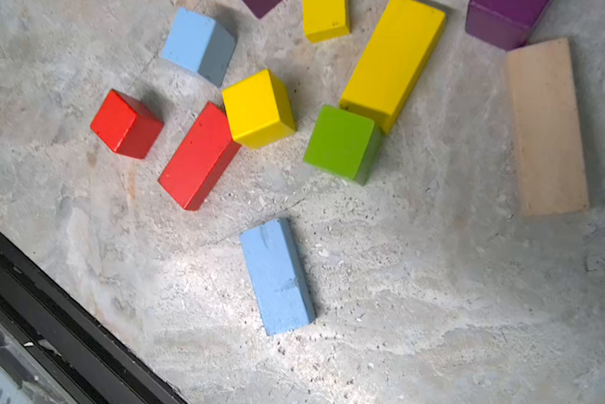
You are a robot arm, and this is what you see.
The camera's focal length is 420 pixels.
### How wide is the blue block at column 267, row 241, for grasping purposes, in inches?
1.2 inches

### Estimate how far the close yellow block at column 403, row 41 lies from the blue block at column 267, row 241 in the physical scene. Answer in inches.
4.9 inches

